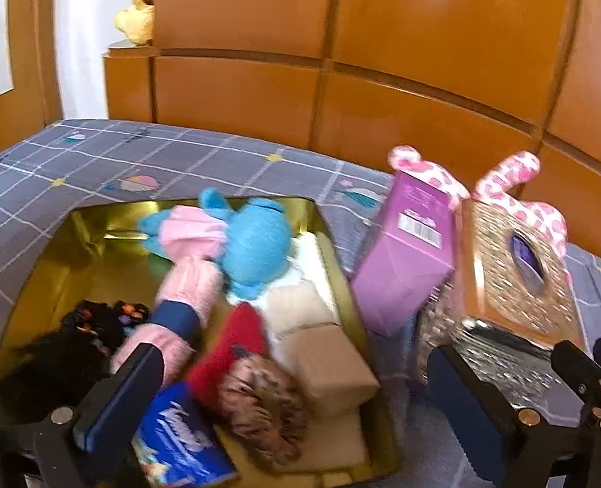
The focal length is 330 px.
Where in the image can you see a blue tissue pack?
(186, 443)

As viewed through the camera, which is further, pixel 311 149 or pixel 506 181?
pixel 311 149

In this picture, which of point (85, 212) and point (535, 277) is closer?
point (535, 277)

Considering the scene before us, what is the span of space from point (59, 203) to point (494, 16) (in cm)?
72.3

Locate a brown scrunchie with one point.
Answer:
[266,407]

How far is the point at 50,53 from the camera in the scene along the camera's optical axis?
120.9 cm

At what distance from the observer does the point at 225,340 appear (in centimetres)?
21.7

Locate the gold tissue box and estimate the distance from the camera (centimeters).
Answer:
[512,272], 20.5 centimeters

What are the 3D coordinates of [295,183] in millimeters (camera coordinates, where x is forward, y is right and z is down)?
(473, -7, -89)

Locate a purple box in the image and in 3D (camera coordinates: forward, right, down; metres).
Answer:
(408,252), at (0.228, 0.078, 0.006)

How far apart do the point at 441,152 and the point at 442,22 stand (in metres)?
0.228

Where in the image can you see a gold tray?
(46, 262)

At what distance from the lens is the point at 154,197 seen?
16.45 inches

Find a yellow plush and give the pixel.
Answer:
[134,15]

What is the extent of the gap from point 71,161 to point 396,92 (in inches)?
23.59

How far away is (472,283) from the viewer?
0.655ft

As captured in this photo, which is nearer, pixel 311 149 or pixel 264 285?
pixel 264 285

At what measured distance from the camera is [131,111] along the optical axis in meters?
0.695

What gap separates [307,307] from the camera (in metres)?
0.238

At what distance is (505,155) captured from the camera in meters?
0.472

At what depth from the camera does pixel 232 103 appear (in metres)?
0.600

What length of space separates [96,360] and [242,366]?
10.1 centimetres

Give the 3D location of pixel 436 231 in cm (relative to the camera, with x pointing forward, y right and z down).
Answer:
(24.8, 11.0, -1.0)
